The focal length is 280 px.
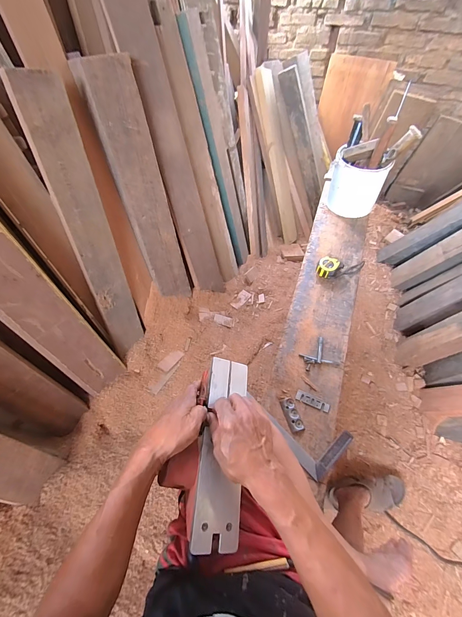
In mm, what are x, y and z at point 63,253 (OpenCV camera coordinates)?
(-454, -150, 771)

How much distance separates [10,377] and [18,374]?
1.7 centimetres

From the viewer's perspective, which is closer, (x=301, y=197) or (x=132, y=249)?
(x=132, y=249)

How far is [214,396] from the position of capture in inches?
19.35

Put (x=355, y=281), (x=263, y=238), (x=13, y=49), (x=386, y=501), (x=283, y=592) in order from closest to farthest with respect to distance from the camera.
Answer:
(x=283, y=592) < (x=13, y=49) < (x=355, y=281) < (x=386, y=501) < (x=263, y=238)

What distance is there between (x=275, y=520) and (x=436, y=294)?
124.4cm

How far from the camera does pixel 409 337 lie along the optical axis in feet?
4.252

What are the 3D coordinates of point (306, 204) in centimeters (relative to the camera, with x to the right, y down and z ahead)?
(42.0, -57.5, 157.4)

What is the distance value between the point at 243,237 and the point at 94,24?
33.30 inches

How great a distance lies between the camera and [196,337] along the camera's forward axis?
106.0 centimetres

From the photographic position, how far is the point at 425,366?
50.46 inches

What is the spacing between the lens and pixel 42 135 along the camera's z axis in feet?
2.011

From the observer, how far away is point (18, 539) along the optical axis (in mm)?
617

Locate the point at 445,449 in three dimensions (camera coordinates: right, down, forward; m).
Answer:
(0.855, 0.563, 1.131)

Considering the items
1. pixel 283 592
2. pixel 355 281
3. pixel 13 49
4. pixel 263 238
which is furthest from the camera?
pixel 263 238

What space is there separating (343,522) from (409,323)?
2.828 feet

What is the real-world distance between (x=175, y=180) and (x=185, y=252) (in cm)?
25.5

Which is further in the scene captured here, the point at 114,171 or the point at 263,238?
the point at 263,238

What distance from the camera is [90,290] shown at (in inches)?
32.42

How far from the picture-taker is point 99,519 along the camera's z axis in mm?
367

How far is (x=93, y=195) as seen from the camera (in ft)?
2.422

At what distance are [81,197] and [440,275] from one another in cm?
145.2

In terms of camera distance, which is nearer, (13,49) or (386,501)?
(13,49)
